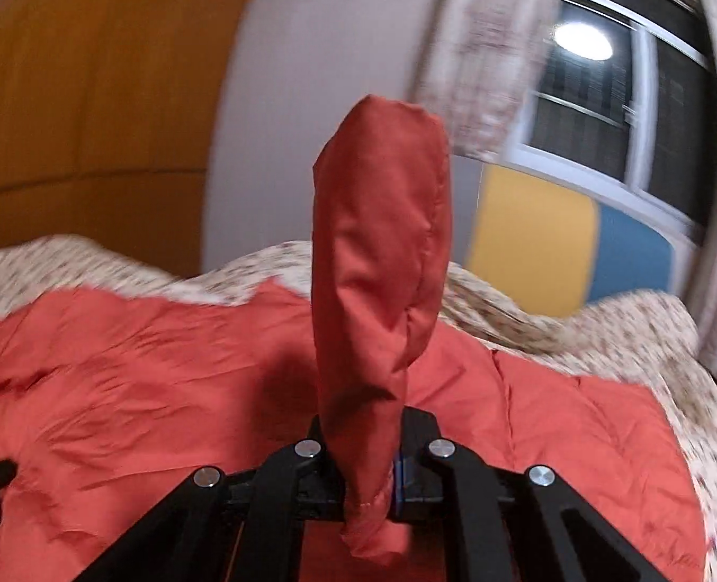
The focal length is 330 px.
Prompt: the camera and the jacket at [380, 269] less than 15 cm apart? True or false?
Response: True

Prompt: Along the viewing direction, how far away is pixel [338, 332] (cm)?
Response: 6.8 cm

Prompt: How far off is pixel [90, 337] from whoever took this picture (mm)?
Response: 218 mm

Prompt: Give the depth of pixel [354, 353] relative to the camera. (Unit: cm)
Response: 6.6 cm

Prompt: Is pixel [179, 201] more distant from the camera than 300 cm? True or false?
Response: False

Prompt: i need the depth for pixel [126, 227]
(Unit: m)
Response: 1.105 m

